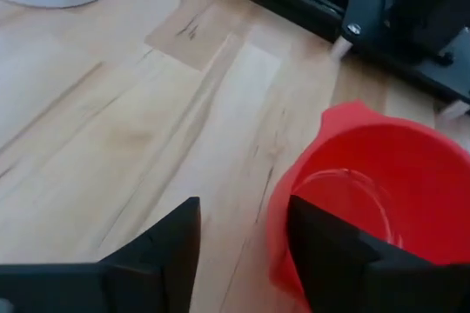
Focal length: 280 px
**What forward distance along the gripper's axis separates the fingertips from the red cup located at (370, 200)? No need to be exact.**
3 cm.

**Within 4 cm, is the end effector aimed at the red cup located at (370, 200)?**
No.

